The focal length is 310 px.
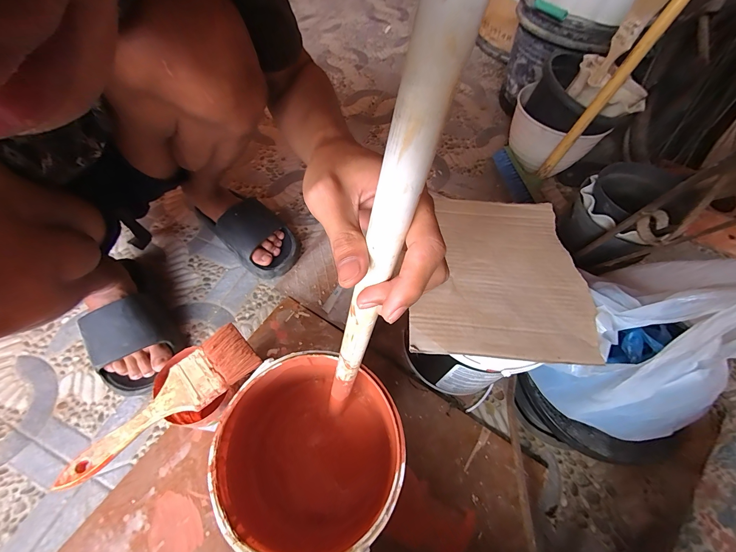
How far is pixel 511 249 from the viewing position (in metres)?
0.405

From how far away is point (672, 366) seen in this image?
0.277 m

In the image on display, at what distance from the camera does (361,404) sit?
1.378 feet

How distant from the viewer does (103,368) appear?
0.465 m

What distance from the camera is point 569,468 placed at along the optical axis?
1.515ft

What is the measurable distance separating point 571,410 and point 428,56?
0.456 meters

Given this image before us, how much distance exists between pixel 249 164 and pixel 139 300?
40.8cm

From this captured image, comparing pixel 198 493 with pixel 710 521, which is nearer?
pixel 710 521

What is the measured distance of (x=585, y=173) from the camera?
721 millimetres

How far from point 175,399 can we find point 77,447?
10.44 inches

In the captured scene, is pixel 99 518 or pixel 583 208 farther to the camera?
pixel 583 208

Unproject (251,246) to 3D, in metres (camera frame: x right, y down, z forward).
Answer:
(-0.215, -0.055, 0.575)

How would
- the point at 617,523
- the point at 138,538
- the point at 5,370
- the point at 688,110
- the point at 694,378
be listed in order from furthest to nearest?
the point at 688,110 > the point at 5,370 > the point at 617,523 > the point at 138,538 > the point at 694,378

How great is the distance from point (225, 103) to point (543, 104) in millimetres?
646

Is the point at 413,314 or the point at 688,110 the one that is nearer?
the point at 413,314

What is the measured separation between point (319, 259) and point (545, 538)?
1.804 feet

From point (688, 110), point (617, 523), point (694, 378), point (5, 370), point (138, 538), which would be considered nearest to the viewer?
point (694, 378)

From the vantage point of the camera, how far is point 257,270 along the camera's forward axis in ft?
1.901

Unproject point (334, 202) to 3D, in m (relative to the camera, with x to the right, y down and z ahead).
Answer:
(-0.019, -0.042, 0.176)

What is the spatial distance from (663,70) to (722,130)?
21.0 cm

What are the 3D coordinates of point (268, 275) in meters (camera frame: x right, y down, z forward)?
(-0.185, 0.000, 0.579)

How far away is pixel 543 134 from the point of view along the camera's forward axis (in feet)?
2.135

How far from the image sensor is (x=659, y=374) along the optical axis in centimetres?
28.7
